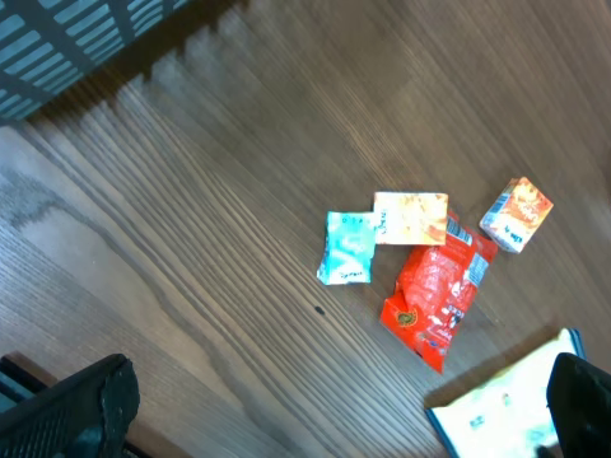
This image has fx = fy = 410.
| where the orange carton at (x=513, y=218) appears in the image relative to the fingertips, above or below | above |
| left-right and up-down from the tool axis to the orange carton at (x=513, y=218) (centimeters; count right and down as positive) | [19.3, 12.1] |
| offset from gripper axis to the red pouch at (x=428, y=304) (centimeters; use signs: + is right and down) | [8.9, 18.7] |
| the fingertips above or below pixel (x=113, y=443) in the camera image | above |
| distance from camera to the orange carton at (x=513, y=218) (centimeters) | 46.6 |
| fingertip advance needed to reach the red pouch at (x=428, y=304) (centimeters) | 28.2 |
